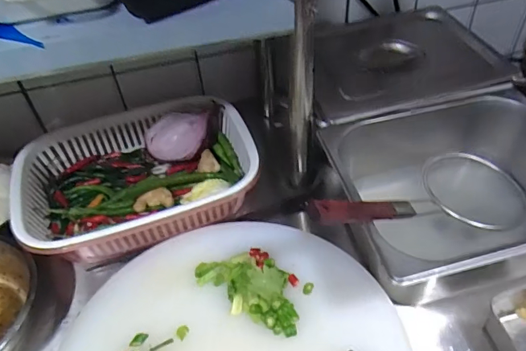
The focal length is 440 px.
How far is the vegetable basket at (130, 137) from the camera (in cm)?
70.4
